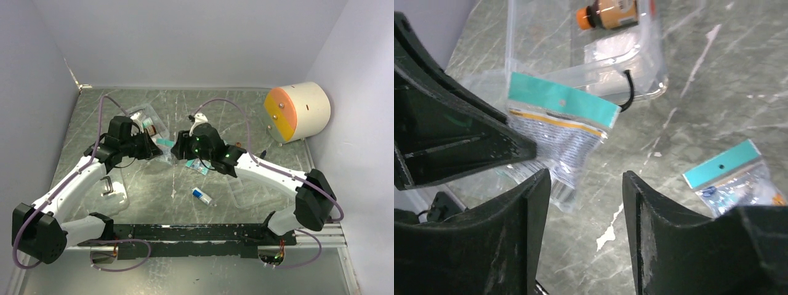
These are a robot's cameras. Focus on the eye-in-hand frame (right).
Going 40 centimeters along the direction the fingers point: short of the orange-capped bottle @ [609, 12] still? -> no
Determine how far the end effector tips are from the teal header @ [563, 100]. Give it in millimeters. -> 56 millimeters in a straight line.
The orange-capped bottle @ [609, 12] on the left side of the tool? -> no
